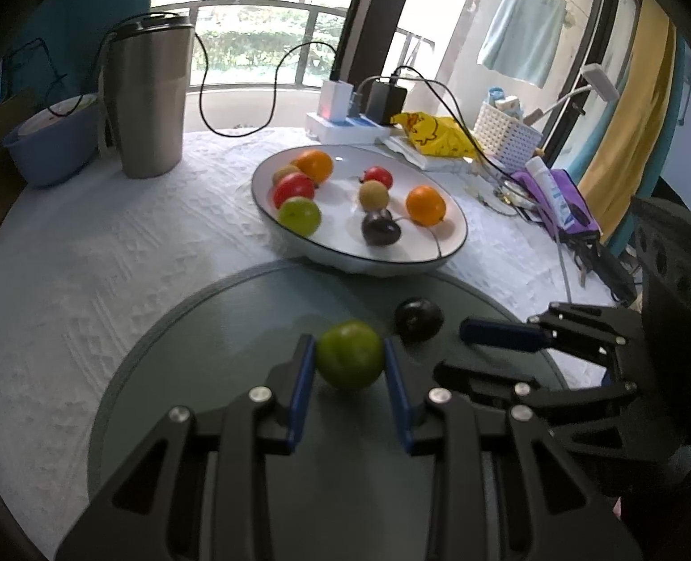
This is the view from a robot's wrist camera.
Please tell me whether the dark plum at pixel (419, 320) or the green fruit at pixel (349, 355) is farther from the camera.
the dark plum

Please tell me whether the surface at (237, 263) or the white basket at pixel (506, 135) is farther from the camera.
the white basket at pixel (506, 135)

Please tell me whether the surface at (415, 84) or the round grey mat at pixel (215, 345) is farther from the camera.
the surface at (415, 84)

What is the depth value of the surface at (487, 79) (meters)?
1.397 m

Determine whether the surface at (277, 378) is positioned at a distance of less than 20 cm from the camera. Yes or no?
yes

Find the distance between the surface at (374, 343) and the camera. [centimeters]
11.5 cm

